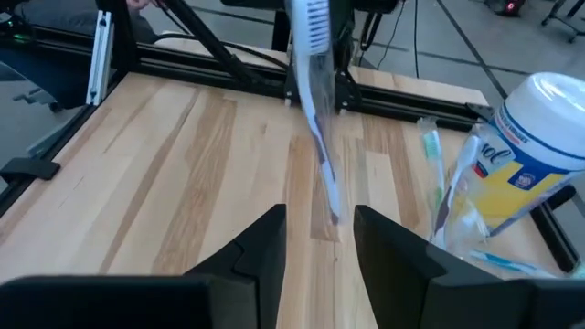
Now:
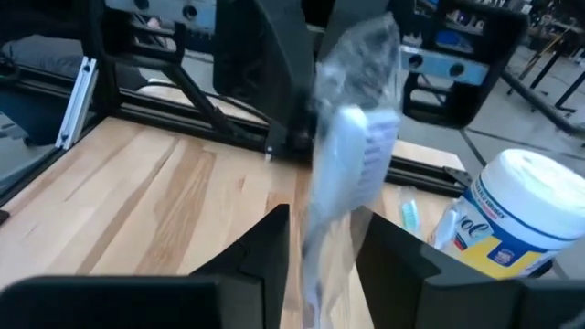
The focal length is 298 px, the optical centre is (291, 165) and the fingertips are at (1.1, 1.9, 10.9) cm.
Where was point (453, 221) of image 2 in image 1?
[475, 147]
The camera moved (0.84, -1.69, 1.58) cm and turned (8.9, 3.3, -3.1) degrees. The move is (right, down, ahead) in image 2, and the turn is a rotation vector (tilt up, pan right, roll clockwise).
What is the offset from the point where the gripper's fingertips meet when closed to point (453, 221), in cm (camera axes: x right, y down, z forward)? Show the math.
In image 1: (475, 147)
Lens distortion: small, but the shift is too small to rely on once the turn is undone
Depth by eye ≈ 27.1 cm
Right of the camera ≈ 14.9 cm
Down from the camera ≈ 5.2 cm
Offset = (right, down, depth) - fingertips = (14.9, 5.2, 27.1) - (1.1, 1.9, 10.9) = (13.8, 3.3, 16.2) cm
Between the fingers? no
